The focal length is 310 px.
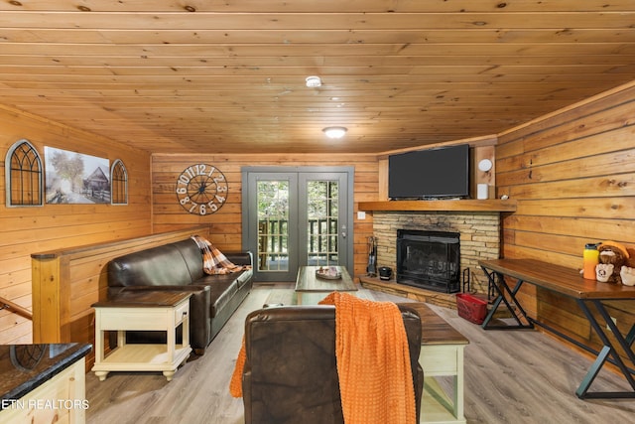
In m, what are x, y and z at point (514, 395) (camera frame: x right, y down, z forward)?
(1.41, 1.31, 2.19)

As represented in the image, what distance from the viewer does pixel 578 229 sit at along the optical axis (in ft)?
9.09

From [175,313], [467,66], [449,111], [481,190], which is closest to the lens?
[467,66]

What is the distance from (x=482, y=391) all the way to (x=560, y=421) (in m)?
0.45

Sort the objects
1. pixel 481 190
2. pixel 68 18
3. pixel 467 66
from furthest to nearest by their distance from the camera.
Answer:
pixel 481 190
pixel 467 66
pixel 68 18

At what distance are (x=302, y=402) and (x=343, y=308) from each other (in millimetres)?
500

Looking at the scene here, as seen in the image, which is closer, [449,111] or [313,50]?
[313,50]

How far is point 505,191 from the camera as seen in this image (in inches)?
150

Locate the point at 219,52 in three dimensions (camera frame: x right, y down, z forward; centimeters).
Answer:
(-59, -96, 184)

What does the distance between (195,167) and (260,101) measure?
296cm

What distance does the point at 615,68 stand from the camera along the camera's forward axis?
2.07 m

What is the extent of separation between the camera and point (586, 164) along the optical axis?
2.71 meters

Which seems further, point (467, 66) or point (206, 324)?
point (206, 324)

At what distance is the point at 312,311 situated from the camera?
137cm

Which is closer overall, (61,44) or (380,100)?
(61,44)

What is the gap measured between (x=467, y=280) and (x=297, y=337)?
3484 mm

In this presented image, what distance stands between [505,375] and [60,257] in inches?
139

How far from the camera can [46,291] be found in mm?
2254

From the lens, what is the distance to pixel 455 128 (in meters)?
3.62

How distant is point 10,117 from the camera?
2820mm

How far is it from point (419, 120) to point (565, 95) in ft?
4.02

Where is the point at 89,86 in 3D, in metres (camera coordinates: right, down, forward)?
(-1.75, -0.96, 2.35)

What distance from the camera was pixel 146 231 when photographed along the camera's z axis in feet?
16.6
